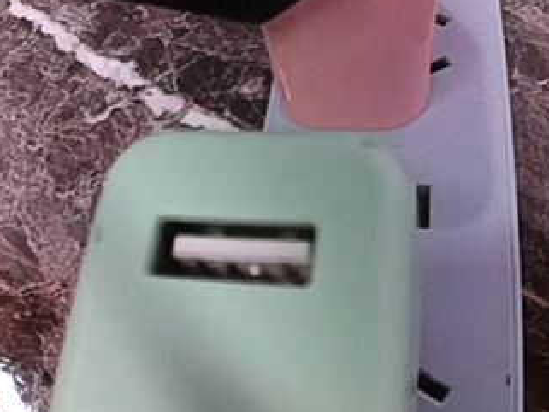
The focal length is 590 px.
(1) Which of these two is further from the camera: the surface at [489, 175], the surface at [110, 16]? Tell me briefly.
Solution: The surface at [110, 16] is the farther one.
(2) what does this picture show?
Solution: a close-up of a green usb charger and a pink plug on a pale socket strip, over a dark marbled surface.
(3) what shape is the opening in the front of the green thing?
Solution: a rectangle
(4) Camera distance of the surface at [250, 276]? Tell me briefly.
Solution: About 4.3 cm from the camera.
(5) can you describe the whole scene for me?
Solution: a pale green usb charger fills much of the view, with a pink plug behind it and a pale blue-grey socket strip underneath. the surface below is dark and marbled with a white streak running across it. something black pokes in at the top edge.
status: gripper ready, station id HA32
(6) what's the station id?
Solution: HA32
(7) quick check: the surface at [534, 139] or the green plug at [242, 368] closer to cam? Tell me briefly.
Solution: Going with the green plug at [242, 368].
